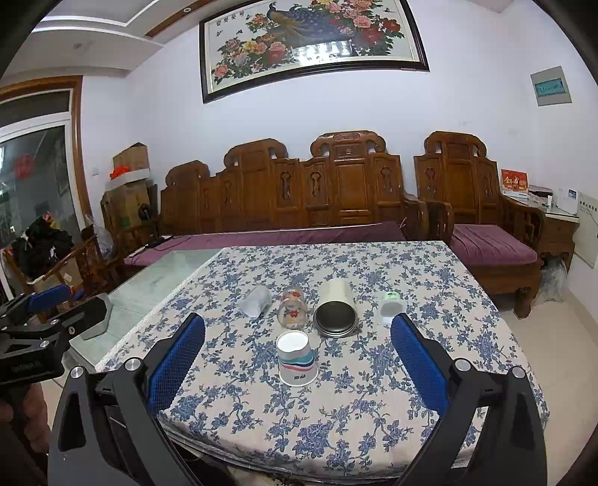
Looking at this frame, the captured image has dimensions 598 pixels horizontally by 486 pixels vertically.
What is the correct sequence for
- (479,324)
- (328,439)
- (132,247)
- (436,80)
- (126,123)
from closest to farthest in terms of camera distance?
(328,439) → (479,324) → (436,80) → (132,247) → (126,123)

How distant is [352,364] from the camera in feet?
1.268

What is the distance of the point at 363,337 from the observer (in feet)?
1.465

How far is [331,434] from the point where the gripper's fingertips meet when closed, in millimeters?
271

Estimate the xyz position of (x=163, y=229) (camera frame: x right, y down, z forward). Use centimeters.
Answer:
(-135.1, -23.0, 202.9)

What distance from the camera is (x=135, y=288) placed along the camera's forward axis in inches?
31.24

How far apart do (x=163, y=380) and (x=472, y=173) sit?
1.846 metres

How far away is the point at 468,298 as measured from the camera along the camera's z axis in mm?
479

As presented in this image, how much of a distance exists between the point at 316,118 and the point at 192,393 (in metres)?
1.699

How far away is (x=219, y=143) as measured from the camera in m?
1.701

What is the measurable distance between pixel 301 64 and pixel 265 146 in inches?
28.76

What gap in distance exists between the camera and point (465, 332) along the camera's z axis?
0.381m

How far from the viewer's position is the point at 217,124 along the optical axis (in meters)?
1.644

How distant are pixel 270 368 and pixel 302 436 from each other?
16.0 centimetres

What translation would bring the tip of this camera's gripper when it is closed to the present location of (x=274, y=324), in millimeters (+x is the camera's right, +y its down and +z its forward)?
(-57, 136, 399)

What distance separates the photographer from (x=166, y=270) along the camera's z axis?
3.043 feet

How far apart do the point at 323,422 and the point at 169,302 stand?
60.3cm

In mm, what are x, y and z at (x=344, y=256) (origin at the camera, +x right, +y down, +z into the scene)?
(170, 15, 829)

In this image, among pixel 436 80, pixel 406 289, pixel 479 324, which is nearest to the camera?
pixel 479 324

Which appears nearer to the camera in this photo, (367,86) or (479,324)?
(479,324)

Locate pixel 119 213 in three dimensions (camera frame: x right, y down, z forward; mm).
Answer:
(-1675, -366, 1667)

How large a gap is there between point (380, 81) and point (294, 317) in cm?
166.1

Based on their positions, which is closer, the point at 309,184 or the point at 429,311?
the point at 429,311

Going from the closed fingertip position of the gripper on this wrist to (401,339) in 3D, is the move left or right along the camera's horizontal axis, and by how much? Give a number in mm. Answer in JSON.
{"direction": "right", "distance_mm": 50}

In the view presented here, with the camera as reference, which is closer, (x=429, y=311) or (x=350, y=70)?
(x=429, y=311)

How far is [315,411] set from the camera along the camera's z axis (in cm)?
30.4

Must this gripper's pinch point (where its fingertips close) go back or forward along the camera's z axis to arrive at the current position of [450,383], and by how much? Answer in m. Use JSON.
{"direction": "back", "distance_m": 0.072}
